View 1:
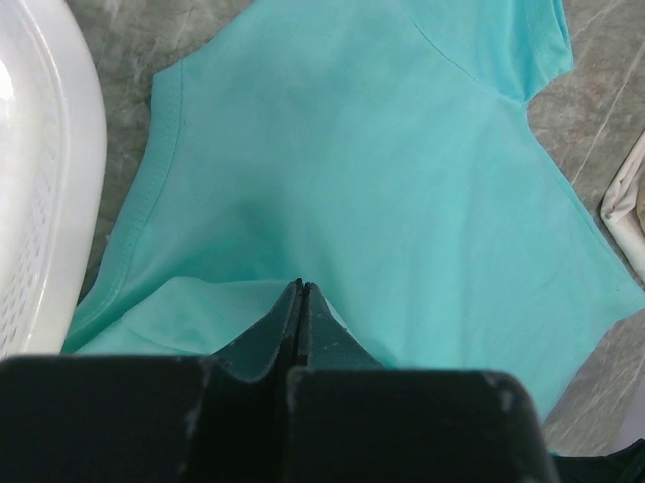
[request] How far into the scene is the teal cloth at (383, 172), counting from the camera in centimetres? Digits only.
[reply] 27.5
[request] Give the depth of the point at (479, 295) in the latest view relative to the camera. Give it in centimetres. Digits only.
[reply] 37.0
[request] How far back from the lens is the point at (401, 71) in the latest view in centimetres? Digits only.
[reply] 25.7
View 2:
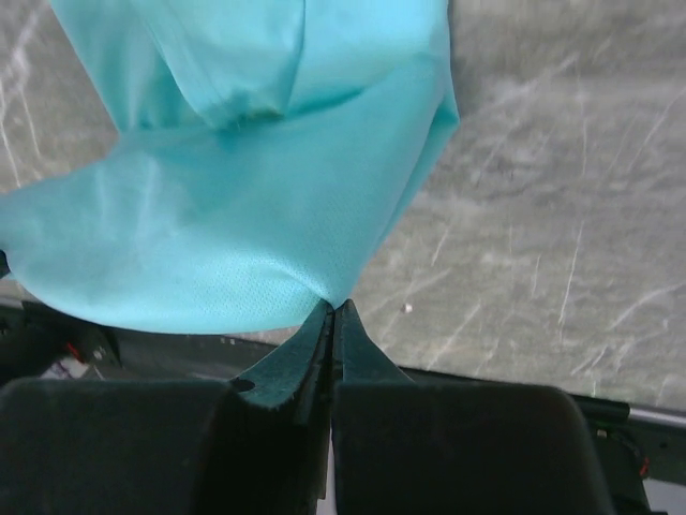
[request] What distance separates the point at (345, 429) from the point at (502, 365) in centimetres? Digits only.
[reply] 36.2
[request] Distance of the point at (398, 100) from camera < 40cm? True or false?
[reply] true
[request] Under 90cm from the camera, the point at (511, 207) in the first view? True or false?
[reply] true
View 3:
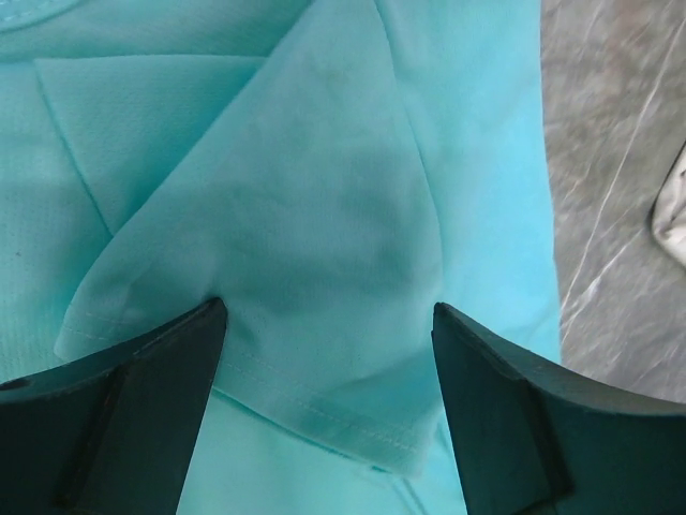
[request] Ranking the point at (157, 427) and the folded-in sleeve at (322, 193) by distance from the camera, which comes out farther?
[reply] folded-in sleeve at (322, 193)
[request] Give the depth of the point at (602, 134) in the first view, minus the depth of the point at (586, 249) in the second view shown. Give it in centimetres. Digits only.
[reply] 10.0
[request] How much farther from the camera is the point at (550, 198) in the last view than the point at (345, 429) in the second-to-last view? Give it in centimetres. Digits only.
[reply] 19.5
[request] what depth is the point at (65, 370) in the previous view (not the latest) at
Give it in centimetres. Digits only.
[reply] 51.6
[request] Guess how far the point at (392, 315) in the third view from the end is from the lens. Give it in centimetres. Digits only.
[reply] 32.4
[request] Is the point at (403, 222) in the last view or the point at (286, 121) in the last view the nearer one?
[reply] point at (286, 121) in the last view
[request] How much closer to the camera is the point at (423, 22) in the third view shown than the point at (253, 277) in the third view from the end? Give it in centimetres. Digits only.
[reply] 10.5
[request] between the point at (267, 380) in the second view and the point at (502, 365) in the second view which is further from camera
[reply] point at (502, 365) in the second view
